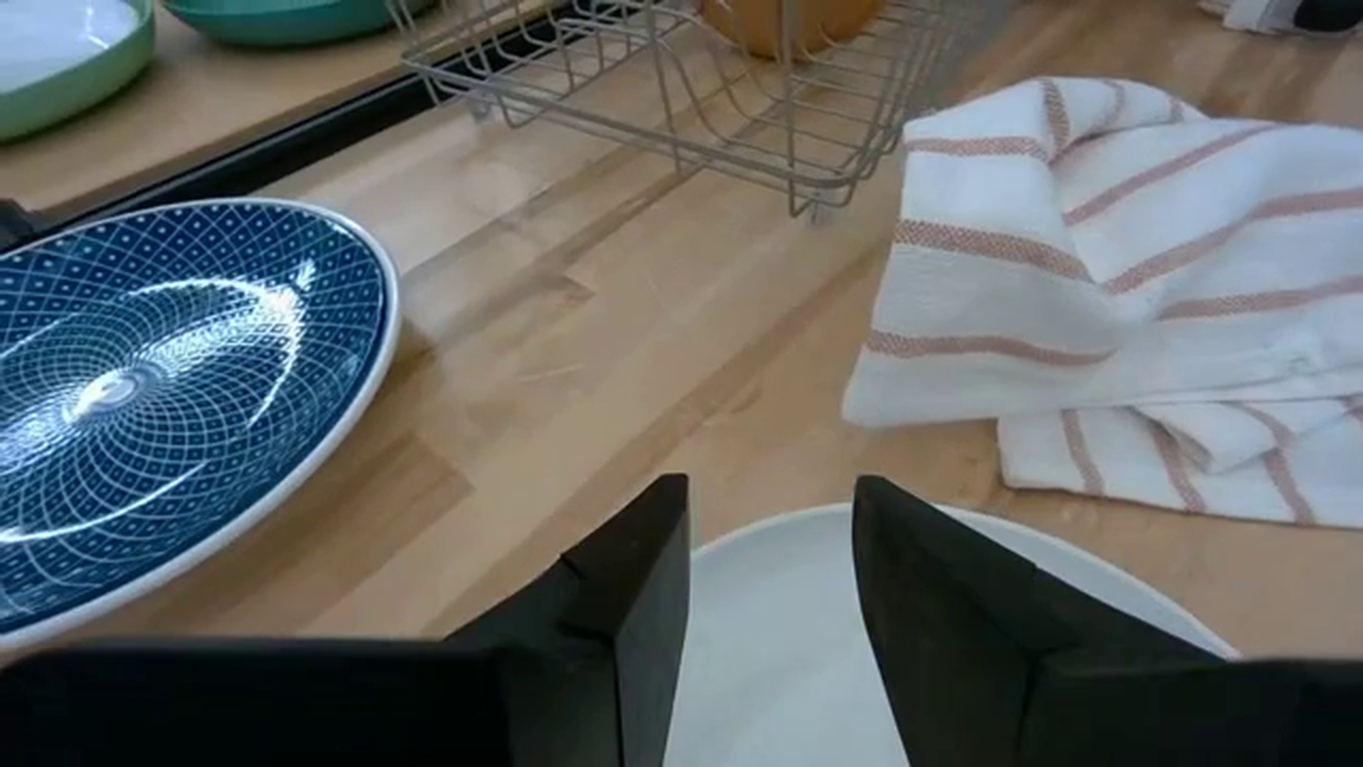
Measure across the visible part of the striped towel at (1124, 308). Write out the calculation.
Actual size: about 14.6 cm
Endpoints: (1098, 495), (1155, 90)
Size in pixels = sqrt((1155 - 1098)^2 + (495 - 90)^2) = 409 px
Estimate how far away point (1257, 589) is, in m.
0.209
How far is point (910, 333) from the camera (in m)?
0.196
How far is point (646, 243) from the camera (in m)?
0.343
